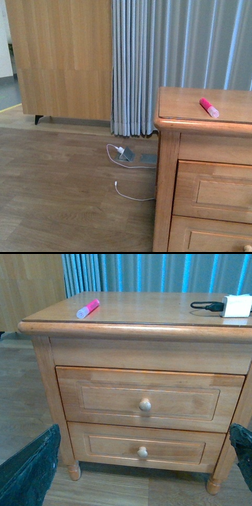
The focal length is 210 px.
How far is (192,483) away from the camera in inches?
24.17

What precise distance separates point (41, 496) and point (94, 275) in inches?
50.36

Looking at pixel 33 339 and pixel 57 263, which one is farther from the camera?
pixel 57 263

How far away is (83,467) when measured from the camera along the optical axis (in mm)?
668

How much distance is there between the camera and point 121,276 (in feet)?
3.907

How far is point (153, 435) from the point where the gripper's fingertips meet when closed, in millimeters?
405

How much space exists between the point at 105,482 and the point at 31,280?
4.162 feet

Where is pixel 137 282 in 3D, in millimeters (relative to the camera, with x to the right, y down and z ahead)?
(64, -558, 1193)

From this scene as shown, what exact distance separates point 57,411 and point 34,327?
0.668 feet

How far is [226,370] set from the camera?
0.382 m

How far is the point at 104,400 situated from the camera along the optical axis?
44.9 centimetres

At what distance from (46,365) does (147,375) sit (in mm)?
202

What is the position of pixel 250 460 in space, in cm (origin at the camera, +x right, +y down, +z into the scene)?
(5.1, 3.3, 8.4)

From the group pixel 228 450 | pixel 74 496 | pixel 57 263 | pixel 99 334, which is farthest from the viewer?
pixel 57 263

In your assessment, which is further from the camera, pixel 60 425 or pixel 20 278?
pixel 20 278

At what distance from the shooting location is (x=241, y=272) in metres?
1.067

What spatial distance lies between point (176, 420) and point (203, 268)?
974mm

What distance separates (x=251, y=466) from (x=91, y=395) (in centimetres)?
38.3

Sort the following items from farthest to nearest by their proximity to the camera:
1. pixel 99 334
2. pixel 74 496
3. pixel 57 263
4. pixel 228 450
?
pixel 57 263, pixel 74 496, pixel 228 450, pixel 99 334

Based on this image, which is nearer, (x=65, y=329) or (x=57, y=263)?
(x=65, y=329)

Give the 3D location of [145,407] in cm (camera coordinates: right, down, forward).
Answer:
(3.9, 5.6, 42.6)

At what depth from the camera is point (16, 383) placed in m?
1.112

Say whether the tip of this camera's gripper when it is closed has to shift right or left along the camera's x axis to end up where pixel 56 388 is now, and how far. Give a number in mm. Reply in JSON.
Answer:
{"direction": "left", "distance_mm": 157}

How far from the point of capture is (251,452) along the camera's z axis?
84 mm

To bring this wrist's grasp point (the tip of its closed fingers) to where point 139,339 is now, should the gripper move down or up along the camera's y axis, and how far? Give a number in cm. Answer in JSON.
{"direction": "up", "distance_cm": 9.4}

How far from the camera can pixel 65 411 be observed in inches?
18.84

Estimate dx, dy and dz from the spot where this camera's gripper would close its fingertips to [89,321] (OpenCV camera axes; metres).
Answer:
(-0.071, -0.125, 0.262)
